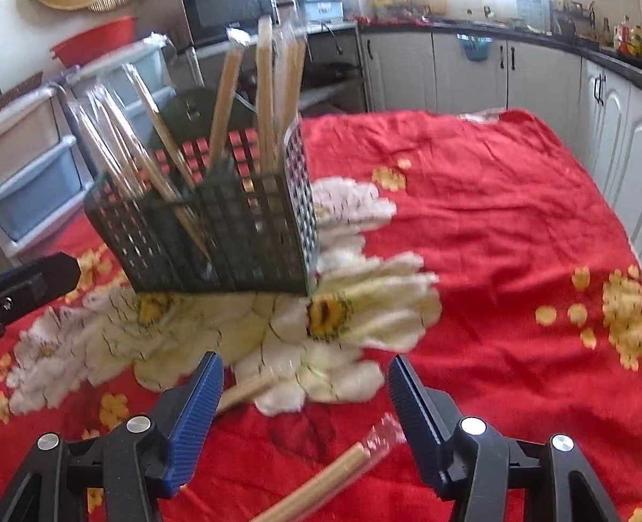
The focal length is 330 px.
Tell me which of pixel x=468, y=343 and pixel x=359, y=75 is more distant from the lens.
pixel x=359, y=75

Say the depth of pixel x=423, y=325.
207 millimetres

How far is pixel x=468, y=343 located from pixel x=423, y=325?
33 millimetres

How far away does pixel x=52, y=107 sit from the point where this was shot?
595 millimetres

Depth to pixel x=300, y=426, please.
172 millimetres

